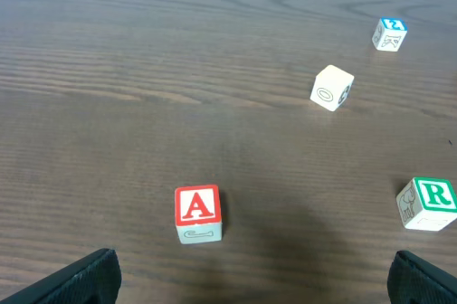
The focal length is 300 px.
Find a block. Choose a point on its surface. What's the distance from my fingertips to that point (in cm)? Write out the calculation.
Where the fingertips would meet: pixel (249, 265), depth ≈ 9.5 cm
Block: pixel (427, 202), depth ≈ 21.3 cm
Forward = object depth - fingertip depth = 21.3 - 9.5 = 11.8 cm
Right of the fingertips ≈ 12.9 cm
Down from the fingertips ≈ -0.4 cm
Straight-line distance = √(forward² + right² + down²) = √(11.8² + 12.9² + (-0.4)²) = 17.5 cm
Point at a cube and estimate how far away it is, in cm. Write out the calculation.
Pixel: (333, 83)
Edges: (321, 106), (340, 69)
Apparent size = √((340 - 321)² + (106 - 69)²) = 42 px
Actual size ≈ 4.0 cm
Distance = focal length × actual size / apparent size = 300 × 4.0 / 42 = 28.6 cm
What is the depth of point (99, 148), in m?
0.26
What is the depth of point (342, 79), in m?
0.29
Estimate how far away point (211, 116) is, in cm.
29.2
